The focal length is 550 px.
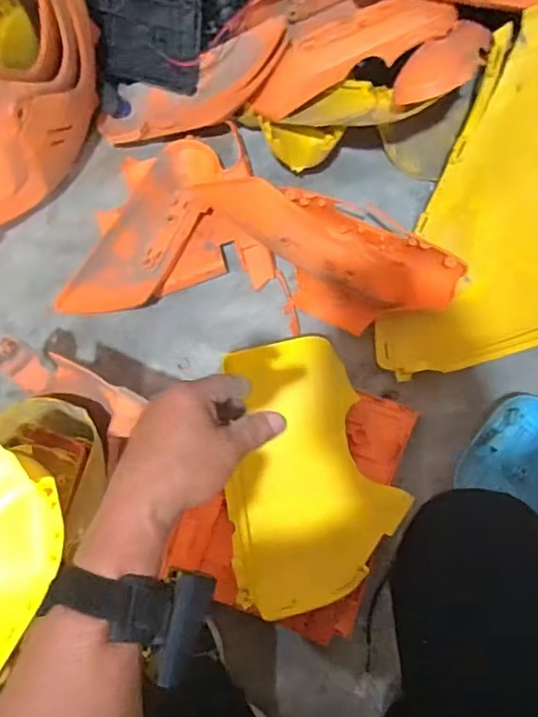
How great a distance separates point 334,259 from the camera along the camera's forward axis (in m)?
0.830

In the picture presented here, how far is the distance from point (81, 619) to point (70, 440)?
381 millimetres

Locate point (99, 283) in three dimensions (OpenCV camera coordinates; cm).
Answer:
(-24.5, -10.7, 81.2)

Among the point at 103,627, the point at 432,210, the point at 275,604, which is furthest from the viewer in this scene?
the point at 432,210

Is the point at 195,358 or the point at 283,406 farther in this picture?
the point at 195,358

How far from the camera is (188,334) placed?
2.771ft

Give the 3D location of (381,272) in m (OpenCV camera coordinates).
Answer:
(0.165, -0.124, 0.814)

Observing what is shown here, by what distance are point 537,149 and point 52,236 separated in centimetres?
72.2

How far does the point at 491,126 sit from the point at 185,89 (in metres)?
0.462

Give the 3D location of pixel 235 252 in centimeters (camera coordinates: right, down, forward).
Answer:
(-4.9, -15.9, 84.5)

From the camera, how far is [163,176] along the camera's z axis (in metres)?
0.866

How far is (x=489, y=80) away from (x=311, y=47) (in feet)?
0.810

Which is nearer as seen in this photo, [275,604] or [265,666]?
[275,604]

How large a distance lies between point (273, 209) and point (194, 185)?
13.3 cm

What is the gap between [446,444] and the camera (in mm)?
763

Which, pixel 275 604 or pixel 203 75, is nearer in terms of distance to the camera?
pixel 275 604

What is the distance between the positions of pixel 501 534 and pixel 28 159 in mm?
748

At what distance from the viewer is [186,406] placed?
0.371m

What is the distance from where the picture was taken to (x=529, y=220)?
2.404 feet

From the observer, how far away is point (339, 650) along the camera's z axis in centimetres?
72.9

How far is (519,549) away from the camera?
0.491 metres

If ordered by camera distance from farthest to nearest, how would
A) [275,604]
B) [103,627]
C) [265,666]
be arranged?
[265,666] → [275,604] → [103,627]

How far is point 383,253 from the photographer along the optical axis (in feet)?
2.663
